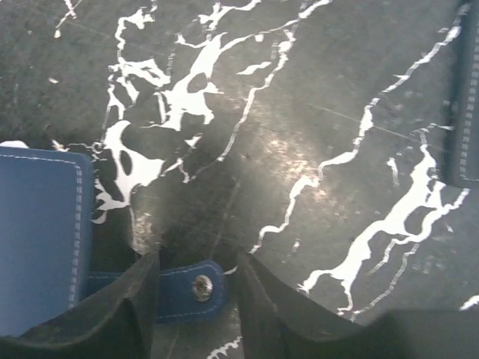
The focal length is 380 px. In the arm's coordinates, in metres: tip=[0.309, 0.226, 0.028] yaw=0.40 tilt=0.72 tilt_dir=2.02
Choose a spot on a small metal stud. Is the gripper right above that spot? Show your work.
Small metal stud: at (203, 286)
Spot straight below the gripper: (184, 248)
Error right in the image: about 0.007 m
Error up in the image: about -0.016 m
Image right, in the arm's axes = (cos(yaw), sin(yaw)) = (cos(0.40), sin(0.40)) = (0.921, 0.389)
Image up, in the arm's axes = (-sin(yaw), cos(yaw)) = (-0.389, 0.921)
Move = error right * image right + error up * image up = 0.007 * (0.921, 0.389) + (-0.016) * (-0.389, 0.921) = (0.013, -0.012) m
Target = tip + move = (0.309, 0.226) + (0.013, -0.012) = (0.322, 0.214) m
Distance to move = sqrt(0.013^2 + (-0.012)^2) = 0.018 m
Lined up (within 0.02 m)? 0.018 < 0.02, so yes
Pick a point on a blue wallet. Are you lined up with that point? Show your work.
Blue wallet: at (27, 191)
Spot straight below the gripper: (184, 248)
Error right in the image: about -0.060 m
Error up in the image: about 0.027 m
Image right, in the arm's axes = (cos(yaw), sin(yaw)) = (cos(0.40), sin(0.40)) = (0.921, 0.389)
Image up, in the arm's axes = (-sin(yaw), cos(yaw)) = (-0.389, 0.921)
Move = error right * image right + error up * image up = -0.060 * (0.921, 0.389) + 0.027 * (-0.389, 0.921) = (-0.066, 0.002) m
Target = tip + move = (0.309, 0.226) + (-0.066, 0.002) = (0.243, 0.228) m
Distance to move = sqrt((-0.066)^2 + 0.002^2) = 0.066 m
Lined up (within 0.02 m)? 0.066 >= 0.02, so no
